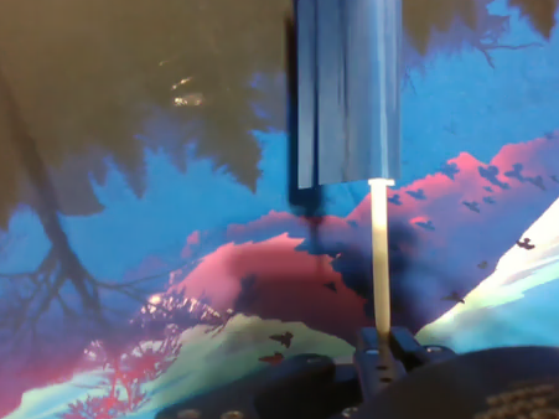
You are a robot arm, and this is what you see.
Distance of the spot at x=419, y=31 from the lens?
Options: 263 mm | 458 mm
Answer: 458 mm
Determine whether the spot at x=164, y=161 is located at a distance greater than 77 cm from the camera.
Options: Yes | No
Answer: No
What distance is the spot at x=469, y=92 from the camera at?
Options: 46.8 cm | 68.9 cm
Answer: 46.8 cm
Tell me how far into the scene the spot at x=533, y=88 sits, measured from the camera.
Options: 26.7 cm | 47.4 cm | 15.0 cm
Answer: 47.4 cm
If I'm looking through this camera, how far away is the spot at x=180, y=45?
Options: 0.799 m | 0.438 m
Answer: 0.438 m
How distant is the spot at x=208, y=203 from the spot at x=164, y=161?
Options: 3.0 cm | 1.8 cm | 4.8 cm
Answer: 4.8 cm
